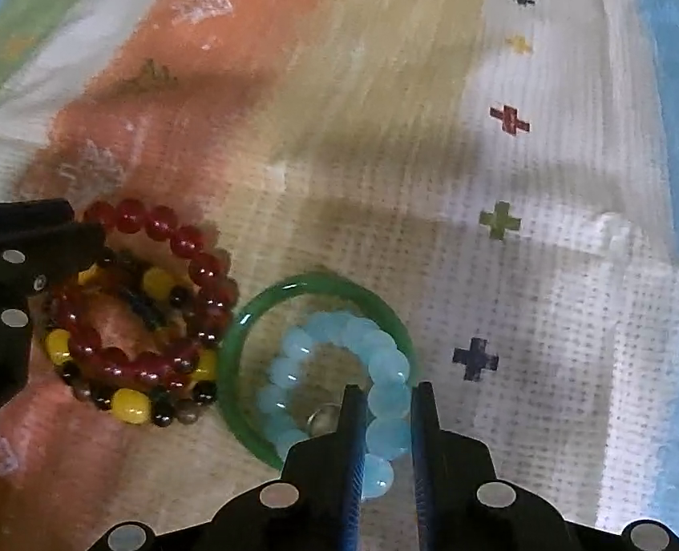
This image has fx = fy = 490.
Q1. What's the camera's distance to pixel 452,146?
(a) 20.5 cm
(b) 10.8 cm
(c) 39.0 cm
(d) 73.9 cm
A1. a

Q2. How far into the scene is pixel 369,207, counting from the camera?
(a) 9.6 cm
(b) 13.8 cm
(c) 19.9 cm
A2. c

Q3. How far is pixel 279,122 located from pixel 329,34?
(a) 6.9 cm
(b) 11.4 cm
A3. a

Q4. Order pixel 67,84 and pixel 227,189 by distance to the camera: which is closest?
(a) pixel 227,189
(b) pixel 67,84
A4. a

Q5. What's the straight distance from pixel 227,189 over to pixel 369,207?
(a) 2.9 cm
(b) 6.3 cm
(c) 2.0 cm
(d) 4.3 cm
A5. b

